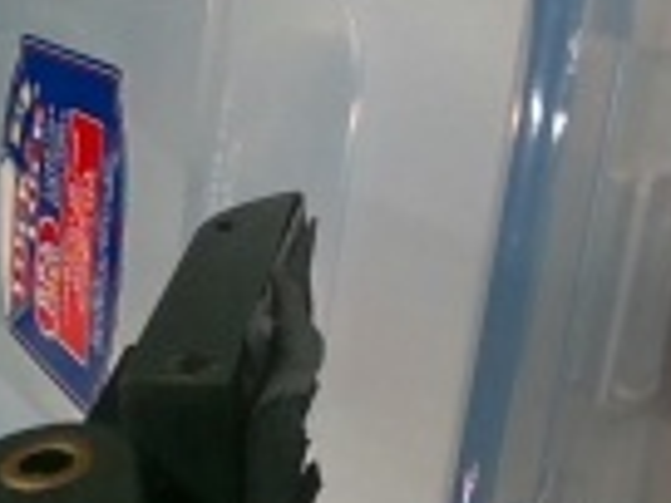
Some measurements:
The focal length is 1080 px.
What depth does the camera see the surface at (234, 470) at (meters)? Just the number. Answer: 0.073
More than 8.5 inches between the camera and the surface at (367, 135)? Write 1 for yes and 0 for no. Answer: 0
